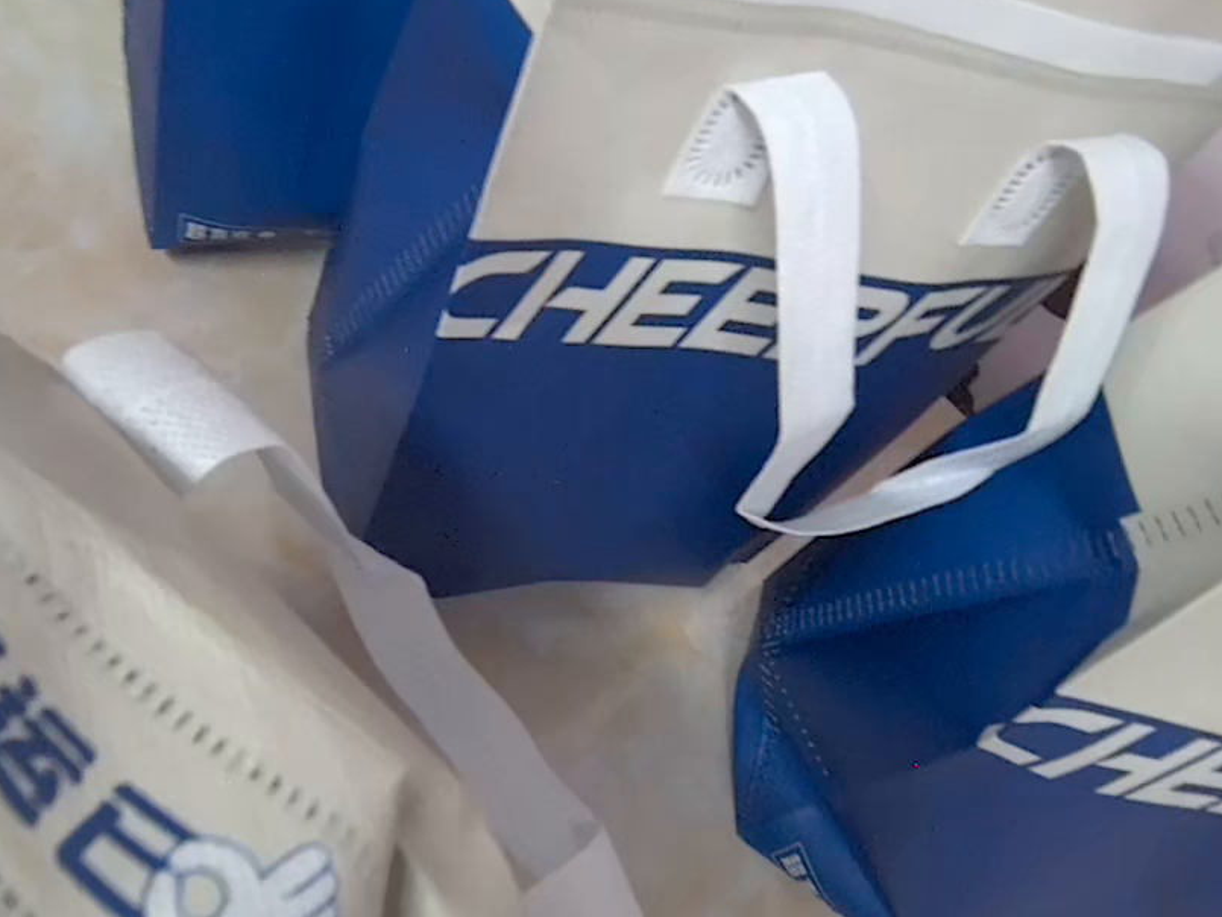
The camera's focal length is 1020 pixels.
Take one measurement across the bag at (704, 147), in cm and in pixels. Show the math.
Actual size ≈ 19.4 cm
Edge pixels: (402, 35), (1132, 307)
Size in pixels = √((1132 - 402)² + (307 - 35)²) = 779 px
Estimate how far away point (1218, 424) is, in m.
0.250
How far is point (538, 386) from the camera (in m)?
0.279
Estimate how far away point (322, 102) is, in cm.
34.9
